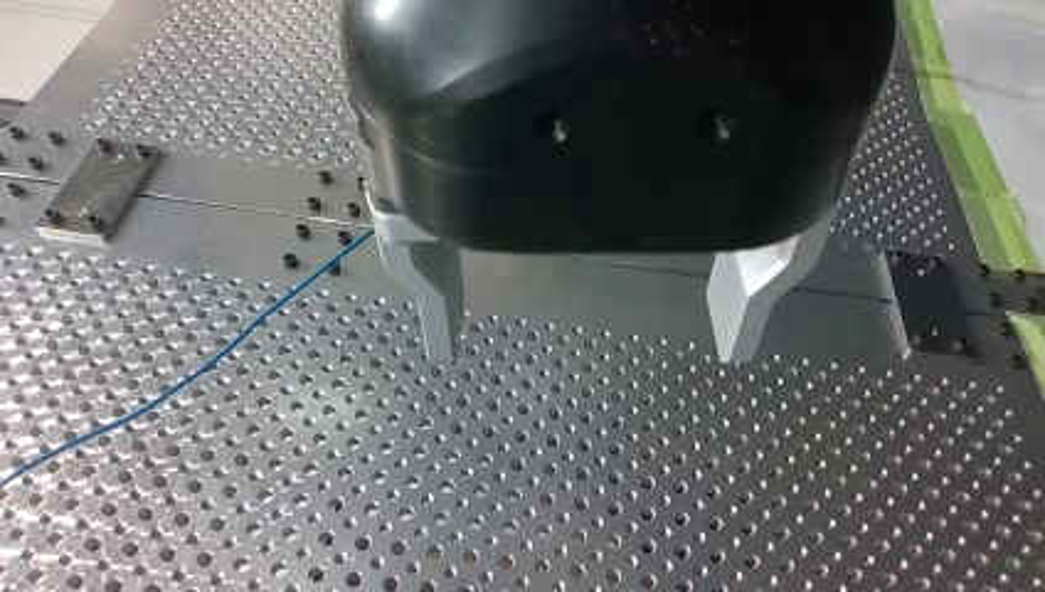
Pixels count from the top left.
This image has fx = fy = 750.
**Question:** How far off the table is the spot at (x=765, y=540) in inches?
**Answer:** around 0.0 inches

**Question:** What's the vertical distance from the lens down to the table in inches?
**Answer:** around 16.2 inches

